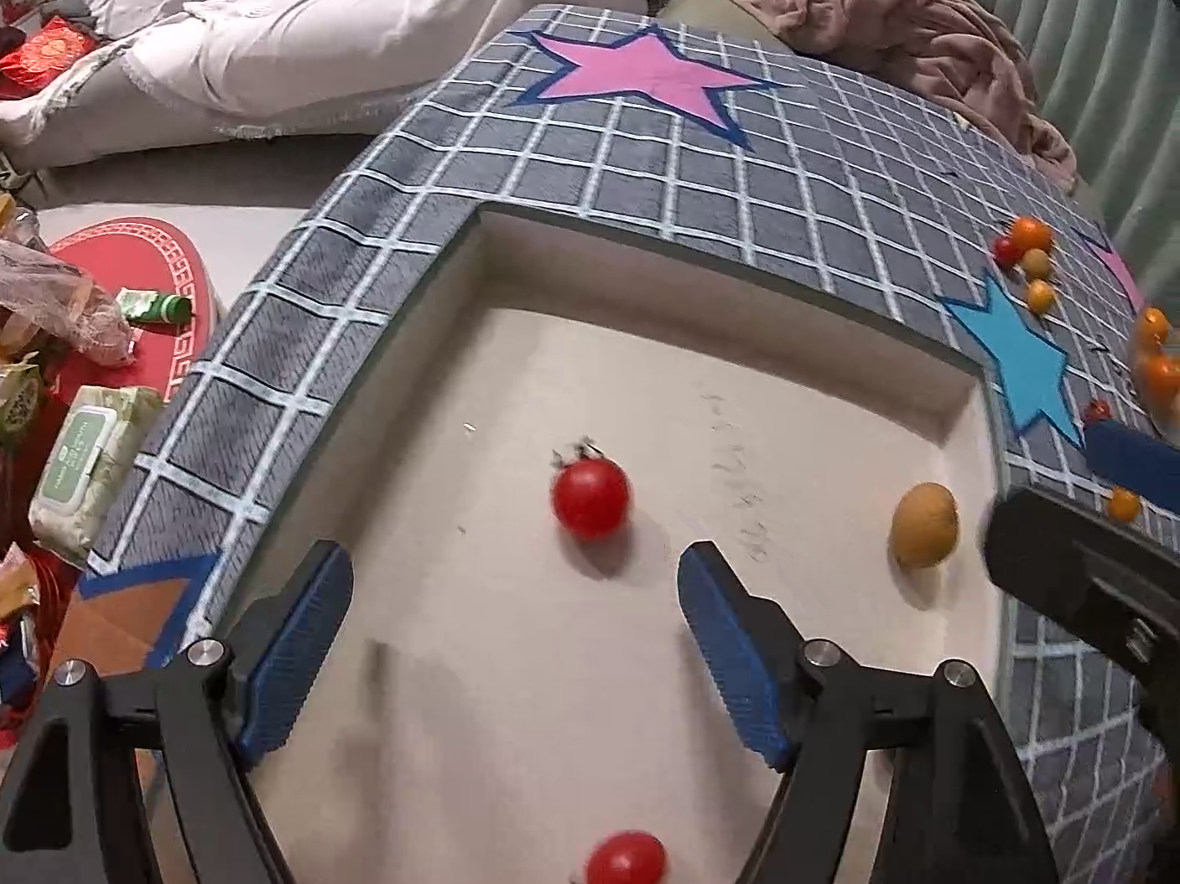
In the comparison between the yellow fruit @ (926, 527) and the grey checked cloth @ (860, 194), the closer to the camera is the yellow fruit.
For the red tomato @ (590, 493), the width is 21 millimetres.
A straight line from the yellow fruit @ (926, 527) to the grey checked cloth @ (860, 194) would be 226 millimetres long.
